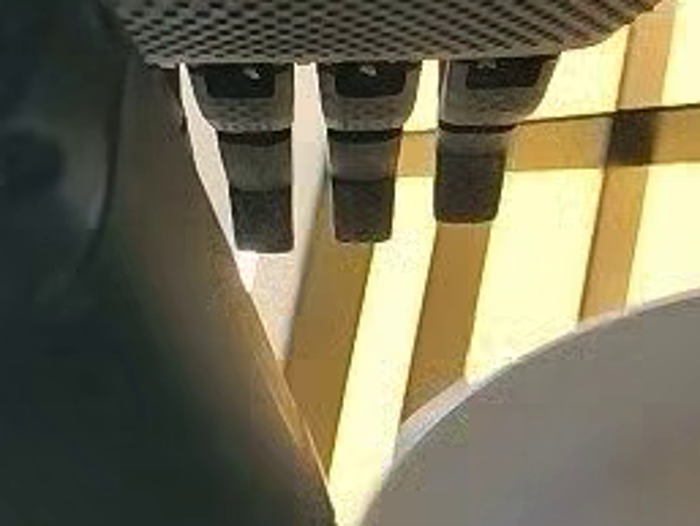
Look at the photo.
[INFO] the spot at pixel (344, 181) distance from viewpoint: 0.17 m
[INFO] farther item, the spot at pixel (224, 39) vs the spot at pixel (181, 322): the spot at pixel (224, 39)
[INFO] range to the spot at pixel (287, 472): 0.07 m
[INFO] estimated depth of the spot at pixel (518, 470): 0.21 m
